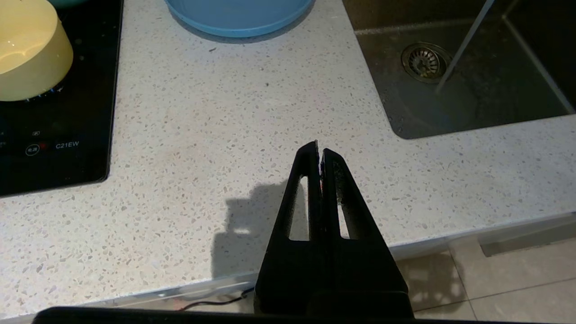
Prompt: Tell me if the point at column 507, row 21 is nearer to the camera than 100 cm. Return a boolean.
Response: True

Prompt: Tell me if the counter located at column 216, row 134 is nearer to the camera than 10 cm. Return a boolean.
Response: False

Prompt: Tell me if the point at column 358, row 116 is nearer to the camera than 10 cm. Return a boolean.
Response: False

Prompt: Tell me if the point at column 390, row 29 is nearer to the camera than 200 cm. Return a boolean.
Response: True

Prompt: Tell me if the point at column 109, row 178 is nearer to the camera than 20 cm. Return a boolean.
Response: False

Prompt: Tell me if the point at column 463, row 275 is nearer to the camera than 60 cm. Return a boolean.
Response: False

